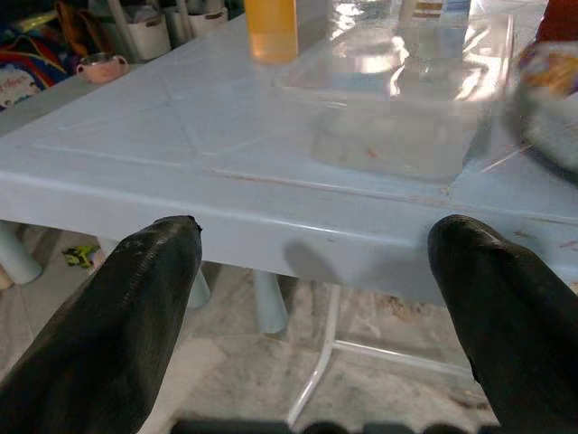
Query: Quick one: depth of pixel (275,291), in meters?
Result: 0.897m
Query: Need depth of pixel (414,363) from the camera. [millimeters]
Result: 865mm
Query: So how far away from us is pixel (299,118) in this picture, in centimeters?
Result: 26.2cm
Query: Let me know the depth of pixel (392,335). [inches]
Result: 36.4in
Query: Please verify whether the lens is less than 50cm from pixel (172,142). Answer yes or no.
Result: yes
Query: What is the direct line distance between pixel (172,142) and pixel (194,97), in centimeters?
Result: 8.1cm
